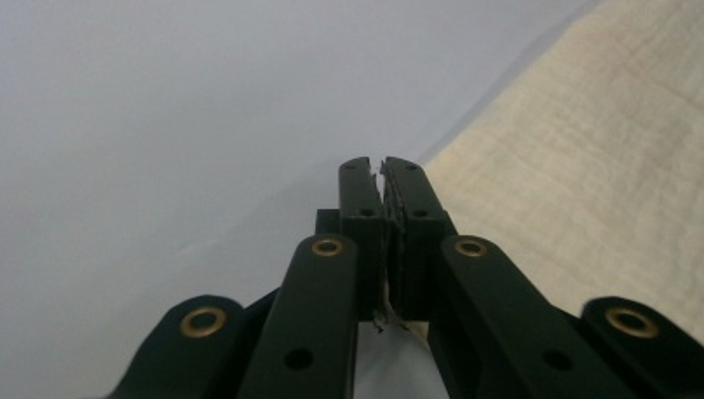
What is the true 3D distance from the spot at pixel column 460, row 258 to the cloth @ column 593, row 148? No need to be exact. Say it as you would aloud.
Ten centimetres

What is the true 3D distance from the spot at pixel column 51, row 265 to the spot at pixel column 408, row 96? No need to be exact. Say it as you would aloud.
Twelve centimetres

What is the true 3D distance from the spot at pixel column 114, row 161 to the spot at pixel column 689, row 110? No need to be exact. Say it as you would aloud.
Twenty-two centimetres

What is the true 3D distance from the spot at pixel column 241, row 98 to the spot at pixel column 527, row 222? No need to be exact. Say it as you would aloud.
Ten centimetres

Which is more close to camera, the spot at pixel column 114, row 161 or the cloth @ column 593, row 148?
The spot at pixel column 114, row 161

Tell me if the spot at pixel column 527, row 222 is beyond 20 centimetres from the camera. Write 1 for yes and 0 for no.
0

